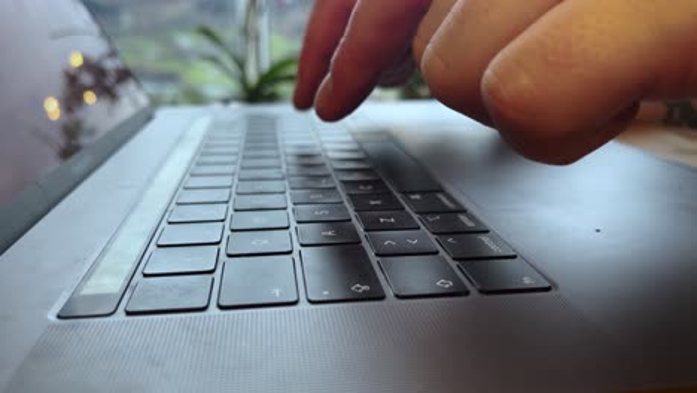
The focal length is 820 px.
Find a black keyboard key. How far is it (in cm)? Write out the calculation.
Position in the image: (504, 276)
Opposite edges: (462, 270), (548, 283)
Span in pixels = √((548 − 462)² + (283 − 270)²) = 87 px
Physical span ≈ 1.6 cm
Distance = focal length × physical span / span in pixels = 820 × 1.6 / 87 = 15.1 cm
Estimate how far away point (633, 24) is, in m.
0.130
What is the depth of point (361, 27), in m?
0.209
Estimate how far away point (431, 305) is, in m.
0.138
